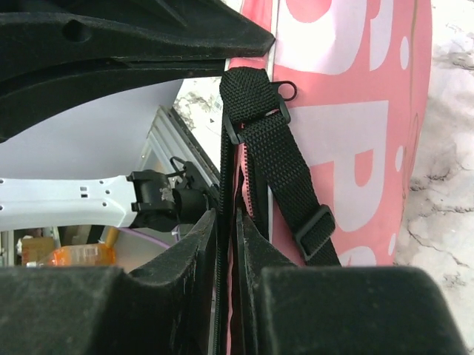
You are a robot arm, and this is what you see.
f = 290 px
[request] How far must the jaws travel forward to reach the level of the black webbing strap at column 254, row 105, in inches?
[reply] 0.8 in
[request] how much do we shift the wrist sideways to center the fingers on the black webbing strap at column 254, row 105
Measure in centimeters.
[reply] right by 1.3 cm
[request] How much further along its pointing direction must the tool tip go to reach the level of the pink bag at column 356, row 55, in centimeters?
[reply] 6.2 cm
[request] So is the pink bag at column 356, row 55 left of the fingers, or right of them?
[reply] right
